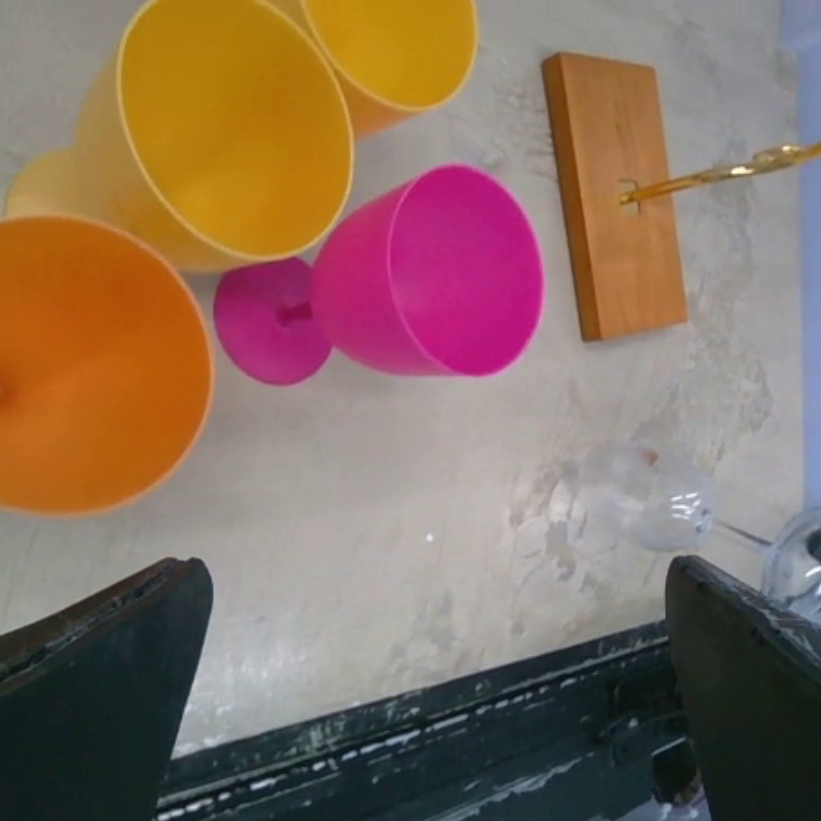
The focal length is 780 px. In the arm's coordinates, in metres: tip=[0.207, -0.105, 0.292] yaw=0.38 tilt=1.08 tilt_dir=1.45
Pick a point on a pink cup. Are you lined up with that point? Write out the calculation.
Pink cup: at (443, 315)
Going straight down, the gripper lands at: (46, 520)
Gap right in the image ≈ 0.141 m
Gap up in the image ≈ 0.098 m
Image right, in the arm's axes = (cos(yaw), sin(yaw)) = (cos(0.38), sin(0.38)) = (0.929, 0.371)
Image up, in the arm's axes = (-sin(yaw), cos(yaw)) = (-0.371, 0.929)
Move = gap right · image right + gap up · image up = 0.141 · (0.929, 0.371) + 0.098 · (-0.371, 0.929) = (0.095, 0.143) m
Goal = tip + move = (0.207, -0.105) + (0.095, 0.143) = (0.302, 0.038) m
Distance to move = √(0.095² + 0.143²) = 0.172 m
Lined up (within 0.02 m)? 0.172 ≥ 0.02, so no
